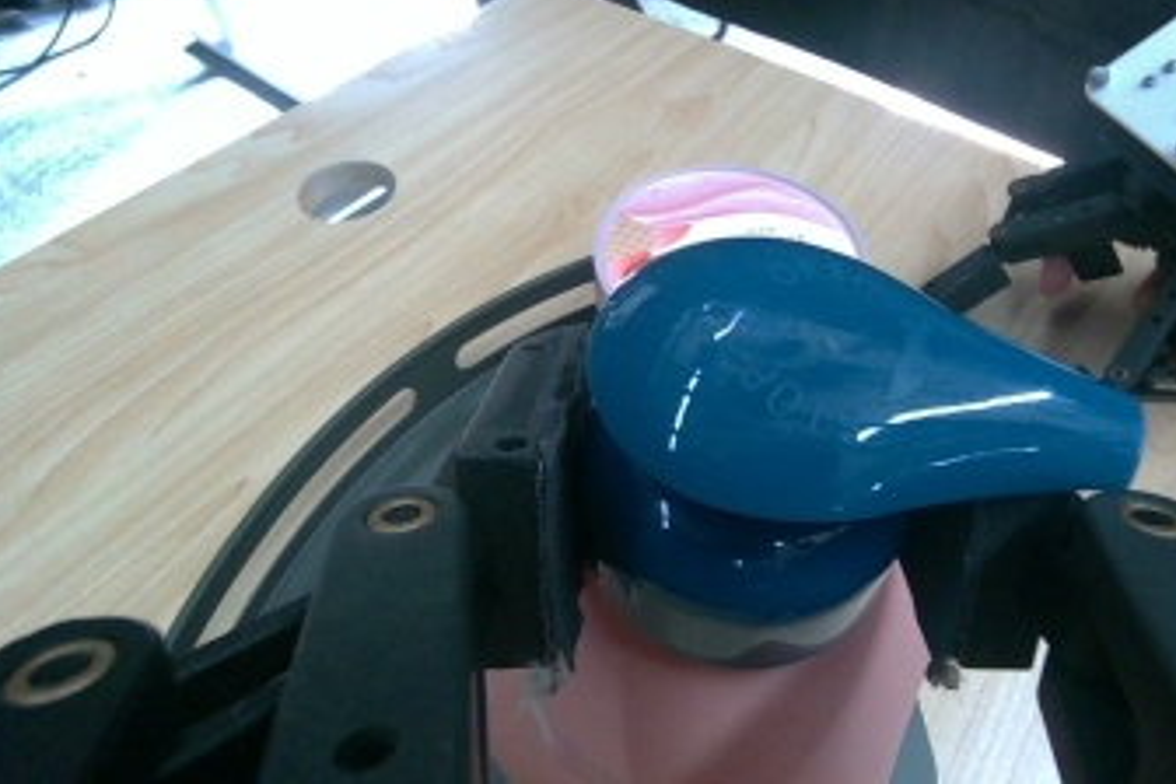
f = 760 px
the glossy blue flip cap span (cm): 6
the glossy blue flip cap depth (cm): 8
